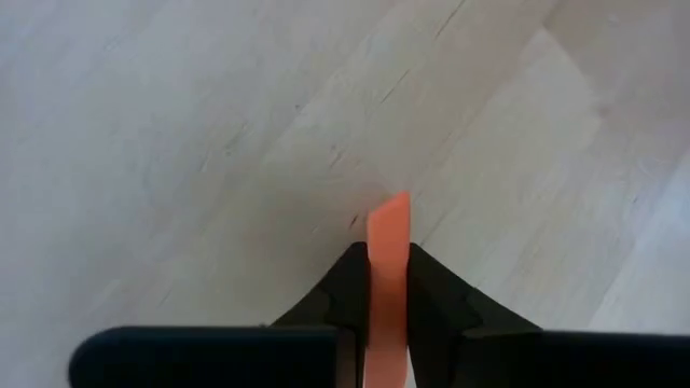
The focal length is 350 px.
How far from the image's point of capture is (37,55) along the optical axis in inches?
3.13

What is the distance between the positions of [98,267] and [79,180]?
0.02 meters

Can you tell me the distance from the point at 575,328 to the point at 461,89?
9.3 cm

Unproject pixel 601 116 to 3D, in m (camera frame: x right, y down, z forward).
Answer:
(0.090, -0.029, 0.123)

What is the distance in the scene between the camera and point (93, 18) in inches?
3.23

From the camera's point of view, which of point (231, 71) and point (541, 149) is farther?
point (541, 149)

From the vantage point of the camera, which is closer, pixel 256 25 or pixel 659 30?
pixel 256 25

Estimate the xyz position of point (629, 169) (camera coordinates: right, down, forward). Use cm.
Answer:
(10.3, -1.0, 12.7)

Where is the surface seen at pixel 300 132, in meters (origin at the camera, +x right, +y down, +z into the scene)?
(-0.013, -0.018, 0.096)

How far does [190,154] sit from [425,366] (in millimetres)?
75

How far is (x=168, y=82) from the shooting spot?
87 mm

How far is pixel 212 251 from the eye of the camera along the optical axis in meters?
0.09

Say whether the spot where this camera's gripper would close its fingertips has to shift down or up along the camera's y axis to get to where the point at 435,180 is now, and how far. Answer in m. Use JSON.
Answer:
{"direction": "up", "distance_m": 0.024}

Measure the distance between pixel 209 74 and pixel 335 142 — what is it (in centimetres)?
3.7

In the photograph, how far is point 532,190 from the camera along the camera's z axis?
4.57 inches

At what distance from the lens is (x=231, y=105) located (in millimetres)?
91

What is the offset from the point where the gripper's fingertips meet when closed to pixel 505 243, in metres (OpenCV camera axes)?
(0.041, -0.004, 0.004)

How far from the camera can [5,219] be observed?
7.9cm

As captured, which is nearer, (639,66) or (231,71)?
(231,71)

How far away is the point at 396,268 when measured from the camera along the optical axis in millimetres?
90

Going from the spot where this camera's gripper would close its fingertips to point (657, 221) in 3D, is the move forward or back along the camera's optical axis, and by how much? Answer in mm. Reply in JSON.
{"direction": "forward", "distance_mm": 22}

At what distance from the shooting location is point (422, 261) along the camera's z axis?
90mm

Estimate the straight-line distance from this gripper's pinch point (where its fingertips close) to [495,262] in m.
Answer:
0.04

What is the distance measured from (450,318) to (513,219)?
0.216 feet
